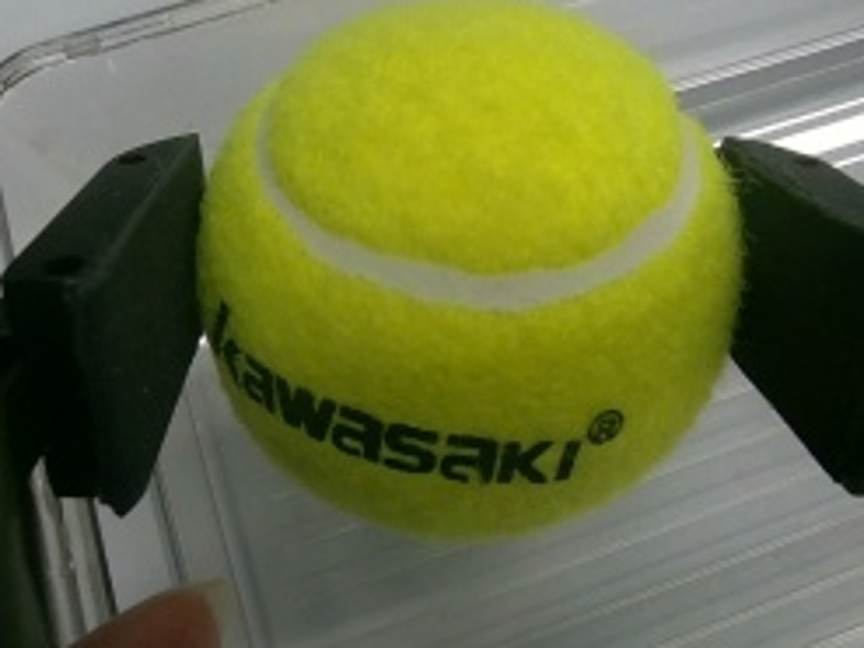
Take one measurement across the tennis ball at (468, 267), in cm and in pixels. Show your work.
Real size ~ 6.7 cm
Endpoints: (201, 267), (739, 267)
Size in pixels = 739 - 201 = 538 px
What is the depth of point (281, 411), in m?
0.089
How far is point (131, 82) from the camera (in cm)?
17.7
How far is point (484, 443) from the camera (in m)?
0.082
